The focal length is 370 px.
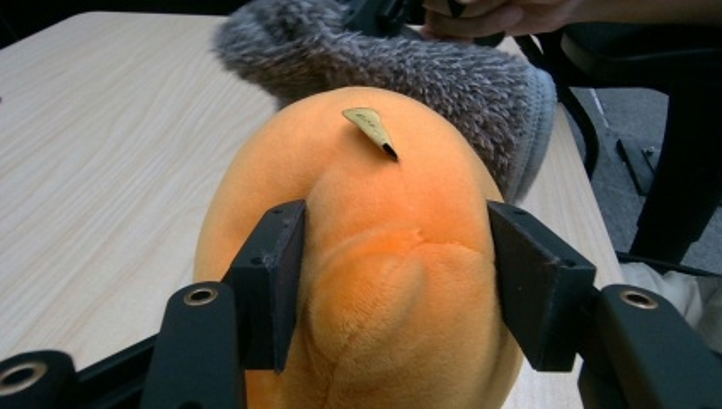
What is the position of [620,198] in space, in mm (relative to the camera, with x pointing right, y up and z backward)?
(820, 20, -1159)

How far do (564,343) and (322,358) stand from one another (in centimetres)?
4.7

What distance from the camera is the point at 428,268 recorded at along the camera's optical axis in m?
0.077

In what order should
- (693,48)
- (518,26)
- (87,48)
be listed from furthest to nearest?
1. (87,48)
2. (693,48)
3. (518,26)

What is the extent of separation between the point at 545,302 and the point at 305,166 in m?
0.062

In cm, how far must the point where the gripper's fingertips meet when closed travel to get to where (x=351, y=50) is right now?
6.8

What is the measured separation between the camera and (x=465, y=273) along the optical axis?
78 mm

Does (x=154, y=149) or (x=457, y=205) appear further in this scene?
(x=154, y=149)

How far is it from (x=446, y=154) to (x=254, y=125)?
243 millimetres

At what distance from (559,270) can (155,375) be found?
0.210 feet

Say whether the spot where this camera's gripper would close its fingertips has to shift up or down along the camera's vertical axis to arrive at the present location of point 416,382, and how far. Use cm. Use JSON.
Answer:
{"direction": "down", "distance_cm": 2.8}

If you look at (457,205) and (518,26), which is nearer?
(457,205)

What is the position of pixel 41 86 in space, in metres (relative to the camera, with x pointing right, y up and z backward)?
(-0.312, 0.116, -0.358)

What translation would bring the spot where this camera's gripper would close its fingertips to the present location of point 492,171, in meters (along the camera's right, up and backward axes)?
(0.039, 0.020, -0.024)

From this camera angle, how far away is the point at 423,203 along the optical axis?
0.083 metres

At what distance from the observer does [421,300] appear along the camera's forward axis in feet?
0.245

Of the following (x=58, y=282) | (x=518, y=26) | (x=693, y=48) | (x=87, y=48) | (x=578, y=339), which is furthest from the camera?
(x=87, y=48)

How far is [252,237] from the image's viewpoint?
0.075 m

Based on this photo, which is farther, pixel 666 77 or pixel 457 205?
pixel 666 77

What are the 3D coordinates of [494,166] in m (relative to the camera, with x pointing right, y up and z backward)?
(0.049, 0.014, -0.136)

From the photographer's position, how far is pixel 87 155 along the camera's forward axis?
10.95 inches

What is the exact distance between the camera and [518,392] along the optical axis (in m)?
0.155

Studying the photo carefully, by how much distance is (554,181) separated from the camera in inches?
9.75

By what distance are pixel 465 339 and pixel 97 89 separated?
1.347 feet

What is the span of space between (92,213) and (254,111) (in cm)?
14.3

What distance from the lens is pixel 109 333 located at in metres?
0.178

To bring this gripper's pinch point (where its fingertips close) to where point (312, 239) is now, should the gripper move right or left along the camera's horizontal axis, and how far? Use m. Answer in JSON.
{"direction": "left", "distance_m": 0.021}
